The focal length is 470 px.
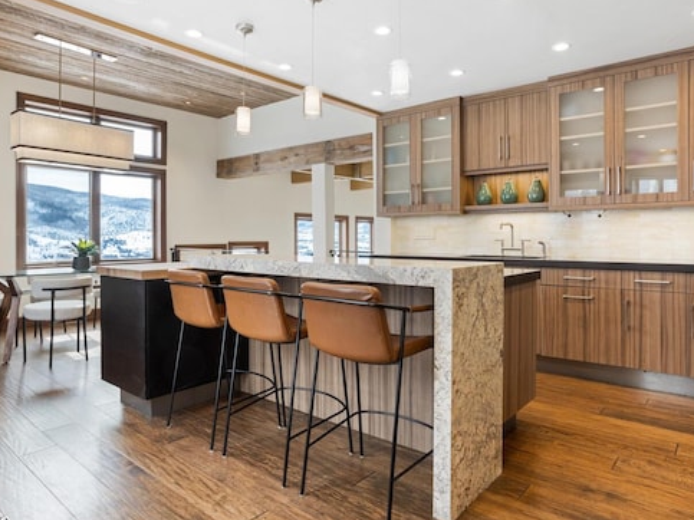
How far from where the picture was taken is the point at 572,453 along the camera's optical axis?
2.37 m

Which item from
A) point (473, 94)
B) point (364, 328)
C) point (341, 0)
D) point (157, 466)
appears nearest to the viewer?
point (364, 328)

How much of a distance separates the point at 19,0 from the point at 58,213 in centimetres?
400

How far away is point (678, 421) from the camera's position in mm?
2758

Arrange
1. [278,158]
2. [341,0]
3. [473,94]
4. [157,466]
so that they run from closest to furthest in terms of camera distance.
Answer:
[157,466] < [341,0] < [473,94] < [278,158]

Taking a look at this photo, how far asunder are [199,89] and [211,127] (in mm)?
1593

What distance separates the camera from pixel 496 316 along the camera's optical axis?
2.10 metres

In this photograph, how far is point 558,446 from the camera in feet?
8.04

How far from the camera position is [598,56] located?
3.53 m

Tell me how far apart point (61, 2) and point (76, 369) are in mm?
2803

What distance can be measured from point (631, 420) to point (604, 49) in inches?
104

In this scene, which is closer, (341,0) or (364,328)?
(364,328)

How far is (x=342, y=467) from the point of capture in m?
2.27

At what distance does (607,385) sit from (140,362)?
3.27 m

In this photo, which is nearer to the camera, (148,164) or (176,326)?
(176,326)

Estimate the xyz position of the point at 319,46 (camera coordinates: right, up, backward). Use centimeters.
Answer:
(-20, 163, -351)

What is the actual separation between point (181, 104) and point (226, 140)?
0.92 meters

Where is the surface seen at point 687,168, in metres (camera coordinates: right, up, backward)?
(2.57, 0.69, -3.39)

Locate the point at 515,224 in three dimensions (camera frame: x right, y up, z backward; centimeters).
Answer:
(171, 36, -464)

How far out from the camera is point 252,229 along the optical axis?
27.7 ft

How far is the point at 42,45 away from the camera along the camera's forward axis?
4.72 metres

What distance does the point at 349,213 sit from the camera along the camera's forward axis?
10.7 meters

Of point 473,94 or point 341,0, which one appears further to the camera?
point 473,94
